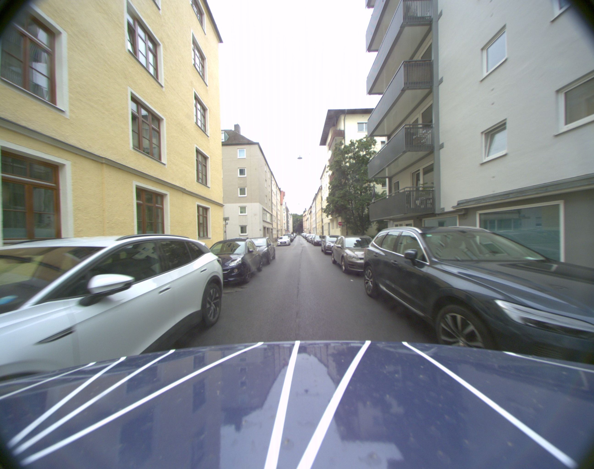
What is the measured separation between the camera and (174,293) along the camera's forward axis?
8.60ft

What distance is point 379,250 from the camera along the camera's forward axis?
4754mm

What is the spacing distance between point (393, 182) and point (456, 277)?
12.3 m

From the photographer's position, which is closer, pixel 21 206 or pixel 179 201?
pixel 21 206

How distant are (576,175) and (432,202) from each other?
4.38 metres

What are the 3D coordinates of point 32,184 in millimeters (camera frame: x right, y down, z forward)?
(-6485, -1269, 5091)

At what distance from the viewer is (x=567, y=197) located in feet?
15.1

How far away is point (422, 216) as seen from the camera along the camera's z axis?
919cm

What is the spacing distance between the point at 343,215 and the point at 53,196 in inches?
925

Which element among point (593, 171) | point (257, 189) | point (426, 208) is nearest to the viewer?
point (593, 171)

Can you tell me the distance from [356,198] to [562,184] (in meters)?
20.7

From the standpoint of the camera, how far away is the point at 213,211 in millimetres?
14114

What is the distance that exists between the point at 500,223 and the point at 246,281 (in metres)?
8.35

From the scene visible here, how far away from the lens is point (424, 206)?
9806 millimetres

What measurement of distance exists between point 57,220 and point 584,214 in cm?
1216

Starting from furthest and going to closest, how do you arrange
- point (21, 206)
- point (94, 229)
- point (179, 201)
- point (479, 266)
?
point (179, 201), point (94, 229), point (21, 206), point (479, 266)

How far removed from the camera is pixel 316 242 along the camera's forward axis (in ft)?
87.8

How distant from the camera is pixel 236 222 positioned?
29853mm

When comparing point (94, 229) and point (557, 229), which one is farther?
point (94, 229)

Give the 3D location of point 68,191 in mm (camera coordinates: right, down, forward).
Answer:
(-5828, -1162, 5295)

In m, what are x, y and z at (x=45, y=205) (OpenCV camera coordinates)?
(-6.22, -0.77, 5.14)

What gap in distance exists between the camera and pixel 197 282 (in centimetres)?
327
